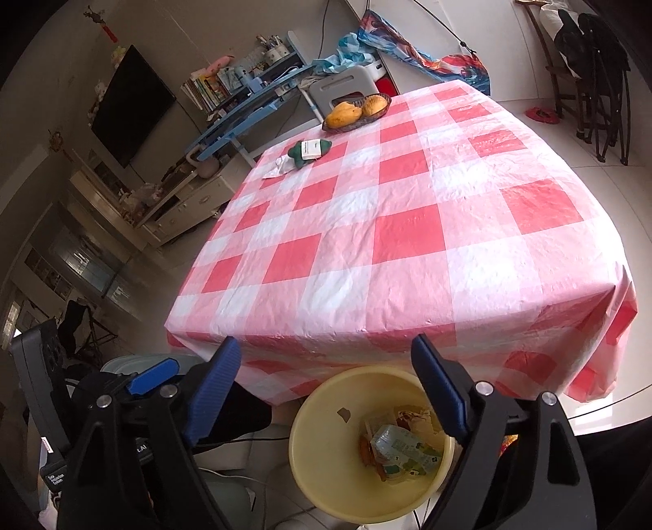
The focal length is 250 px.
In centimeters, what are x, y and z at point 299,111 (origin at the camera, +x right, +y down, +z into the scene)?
(-16.5, -100.2, 131.5)

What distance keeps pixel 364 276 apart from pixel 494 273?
9.1 cm

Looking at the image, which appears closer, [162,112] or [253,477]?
[253,477]

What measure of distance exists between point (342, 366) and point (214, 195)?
161.1 cm

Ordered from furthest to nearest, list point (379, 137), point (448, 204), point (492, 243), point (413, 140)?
1. point (379, 137)
2. point (413, 140)
3. point (448, 204)
4. point (492, 243)

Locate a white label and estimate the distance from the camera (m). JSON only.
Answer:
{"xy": [311, 151], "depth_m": 0.358}

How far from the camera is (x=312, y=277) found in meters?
0.207

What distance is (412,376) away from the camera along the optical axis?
0.883 ft

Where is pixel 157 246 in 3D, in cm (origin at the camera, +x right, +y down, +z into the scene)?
(-189.8, -30.9, 235.7)

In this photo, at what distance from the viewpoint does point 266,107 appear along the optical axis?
0.856m

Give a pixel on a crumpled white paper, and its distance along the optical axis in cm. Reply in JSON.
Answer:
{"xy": [279, 166], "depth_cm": 42.0}

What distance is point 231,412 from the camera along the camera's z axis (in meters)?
0.378

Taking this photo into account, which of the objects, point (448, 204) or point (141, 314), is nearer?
point (448, 204)

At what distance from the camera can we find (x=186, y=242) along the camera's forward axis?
192.3 centimetres

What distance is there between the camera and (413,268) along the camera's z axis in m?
0.161

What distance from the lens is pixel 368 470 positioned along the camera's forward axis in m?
0.374

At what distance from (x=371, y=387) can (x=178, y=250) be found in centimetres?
213.2

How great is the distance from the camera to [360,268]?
18.7 cm

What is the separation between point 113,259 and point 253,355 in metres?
5.079
